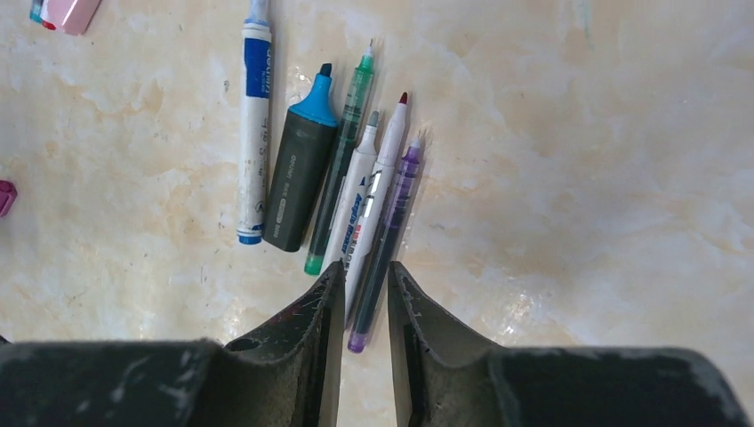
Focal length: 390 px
[INFO] closest to claw, the white pen at (383, 171) or the pink highlighter at (71, 18): The white pen
